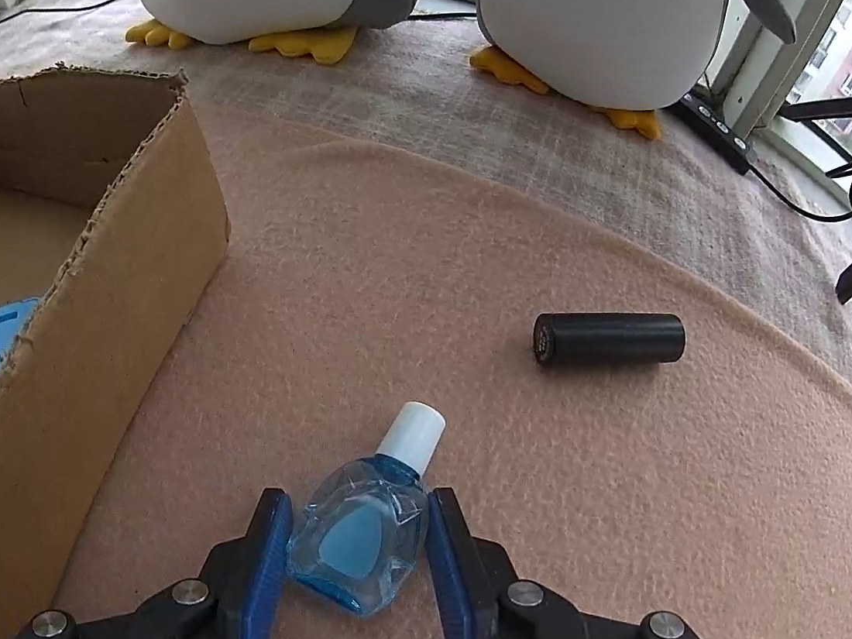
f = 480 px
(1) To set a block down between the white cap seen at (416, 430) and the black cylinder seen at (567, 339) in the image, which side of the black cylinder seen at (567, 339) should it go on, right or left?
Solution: Left
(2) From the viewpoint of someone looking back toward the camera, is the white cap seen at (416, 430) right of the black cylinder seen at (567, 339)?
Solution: Yes
